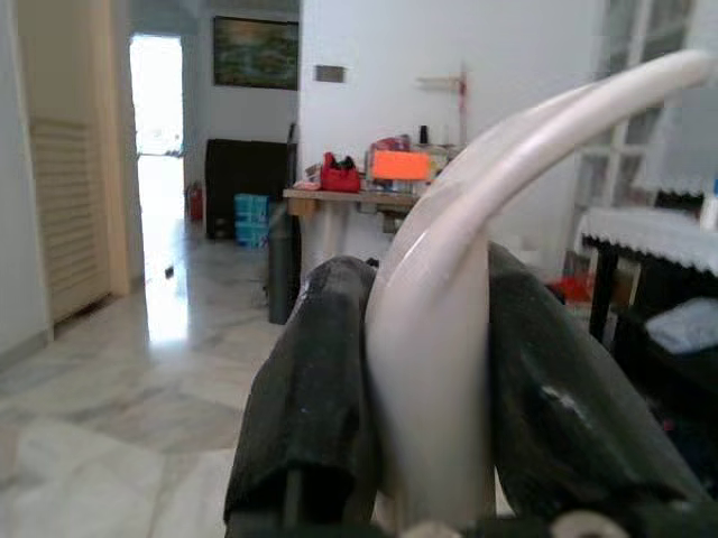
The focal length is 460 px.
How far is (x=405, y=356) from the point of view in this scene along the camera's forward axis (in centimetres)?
6.5

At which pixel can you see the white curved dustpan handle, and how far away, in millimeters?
(450, 336), 64 millimeters

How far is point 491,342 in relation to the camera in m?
0.067

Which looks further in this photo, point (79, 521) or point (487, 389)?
point (79, 521)

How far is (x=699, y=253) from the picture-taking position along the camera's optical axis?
1180 mm

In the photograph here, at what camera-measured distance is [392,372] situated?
2.57 inches

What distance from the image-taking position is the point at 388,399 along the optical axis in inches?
2.59

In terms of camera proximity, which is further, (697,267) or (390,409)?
(697,267)

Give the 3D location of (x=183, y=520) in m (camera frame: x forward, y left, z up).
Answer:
(1.005, 0.384, -0.570)

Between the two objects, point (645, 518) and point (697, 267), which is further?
point (697, 267)

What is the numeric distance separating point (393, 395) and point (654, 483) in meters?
0.050

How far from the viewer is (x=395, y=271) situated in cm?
6.6

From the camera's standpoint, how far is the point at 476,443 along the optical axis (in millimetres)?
65

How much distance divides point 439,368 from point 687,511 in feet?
0.169

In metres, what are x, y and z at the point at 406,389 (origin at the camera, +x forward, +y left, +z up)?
(0.065, -0.007, -0.018)

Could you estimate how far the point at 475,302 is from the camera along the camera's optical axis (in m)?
0.066

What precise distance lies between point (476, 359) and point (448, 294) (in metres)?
0.010
